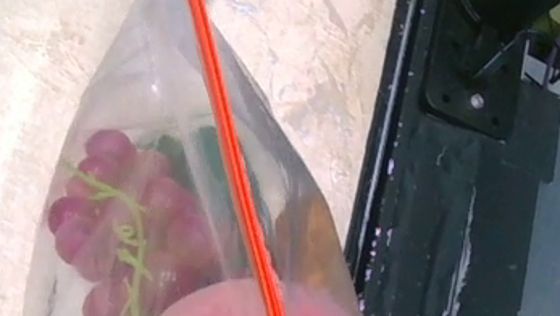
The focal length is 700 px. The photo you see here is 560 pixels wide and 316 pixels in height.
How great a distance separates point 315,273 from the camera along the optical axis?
158 mm

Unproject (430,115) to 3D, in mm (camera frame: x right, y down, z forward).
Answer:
(98, -27, 453)

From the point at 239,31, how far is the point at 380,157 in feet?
0.371

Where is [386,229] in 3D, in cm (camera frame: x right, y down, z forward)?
(6.5, 4.4, 42.0)

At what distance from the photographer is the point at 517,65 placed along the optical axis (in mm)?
484

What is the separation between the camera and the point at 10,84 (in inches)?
14.43

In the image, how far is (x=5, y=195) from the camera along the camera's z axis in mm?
350

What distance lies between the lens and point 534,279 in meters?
0.447

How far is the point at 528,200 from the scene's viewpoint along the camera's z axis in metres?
0.462

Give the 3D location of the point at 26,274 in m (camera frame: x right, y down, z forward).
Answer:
(-0.123, 0.058, 0.341)

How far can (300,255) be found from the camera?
0.512 feet

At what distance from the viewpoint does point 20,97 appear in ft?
1.202

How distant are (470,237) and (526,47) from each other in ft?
0.489

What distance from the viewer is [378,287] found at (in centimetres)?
40.7

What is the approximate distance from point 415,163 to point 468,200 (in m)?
0.044
